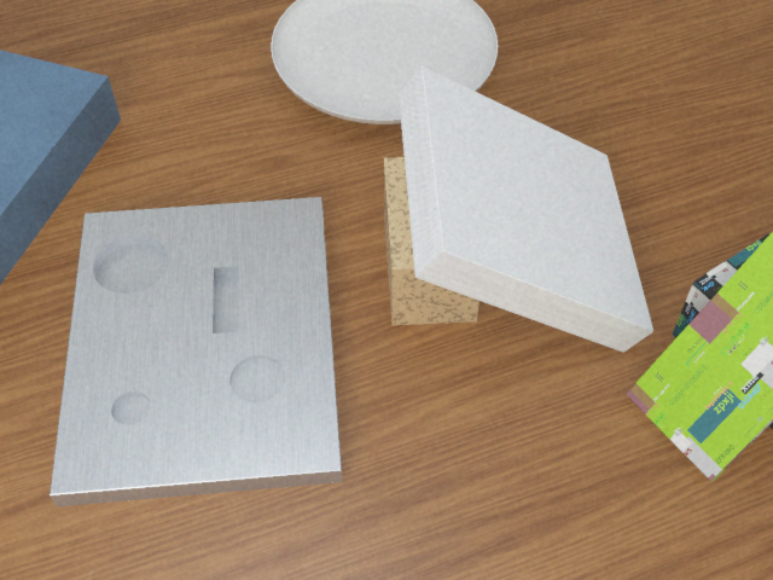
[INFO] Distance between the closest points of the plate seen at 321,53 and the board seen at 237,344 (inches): 3.0 inches
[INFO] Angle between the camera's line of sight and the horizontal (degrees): 53 degrees
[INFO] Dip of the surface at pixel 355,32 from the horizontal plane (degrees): 0 degrees
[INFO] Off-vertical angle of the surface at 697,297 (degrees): 0 degrees
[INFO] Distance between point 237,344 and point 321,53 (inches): 11.3 inches
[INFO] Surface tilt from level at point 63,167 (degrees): 90 degrees
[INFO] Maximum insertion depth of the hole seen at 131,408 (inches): 0.2 inches
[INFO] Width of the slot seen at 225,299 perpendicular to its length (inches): 0.6 inches
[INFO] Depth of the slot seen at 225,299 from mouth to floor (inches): 0.4 inches
